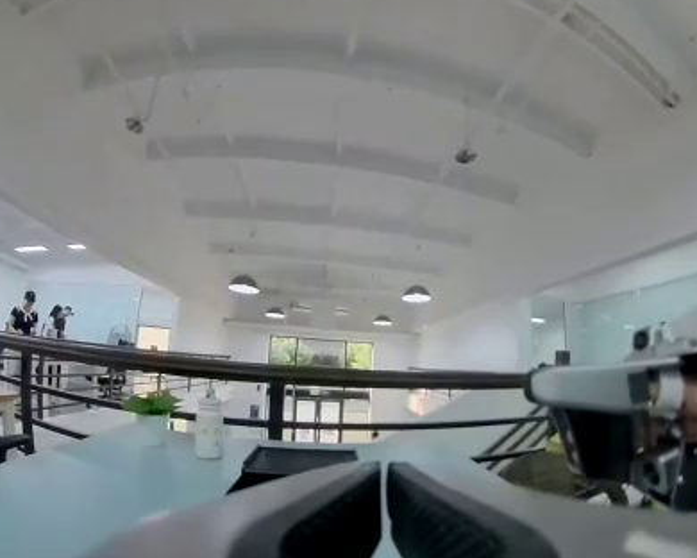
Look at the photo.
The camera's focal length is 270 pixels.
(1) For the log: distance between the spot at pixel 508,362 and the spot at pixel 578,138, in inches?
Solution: ~133.5 inches
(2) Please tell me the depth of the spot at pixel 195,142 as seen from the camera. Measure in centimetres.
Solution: Around 343.6 centimetres.
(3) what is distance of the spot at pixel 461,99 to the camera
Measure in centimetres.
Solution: About 243.5 centimetres.
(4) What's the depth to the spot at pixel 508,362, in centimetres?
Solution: 378.1 centimetres from the camera.
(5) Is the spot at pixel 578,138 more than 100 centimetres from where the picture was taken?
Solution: yes
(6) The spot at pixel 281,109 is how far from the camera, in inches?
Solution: 119.2 inches from the camera.
